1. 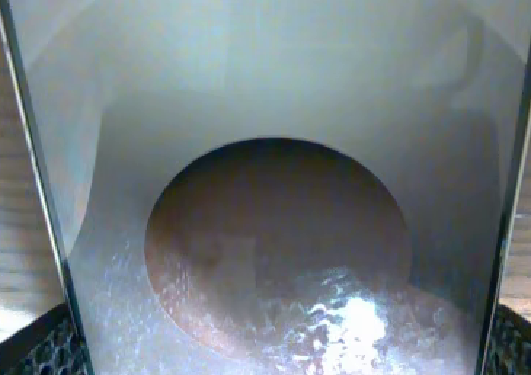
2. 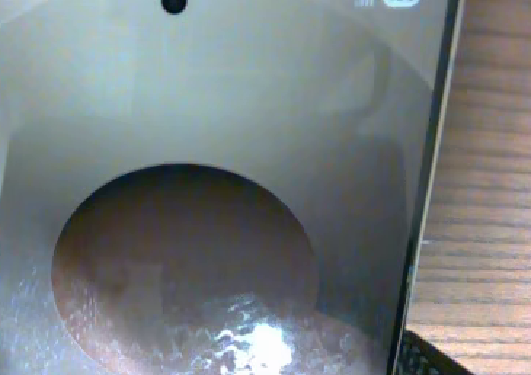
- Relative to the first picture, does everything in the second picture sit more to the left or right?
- left
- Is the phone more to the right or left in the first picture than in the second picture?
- right
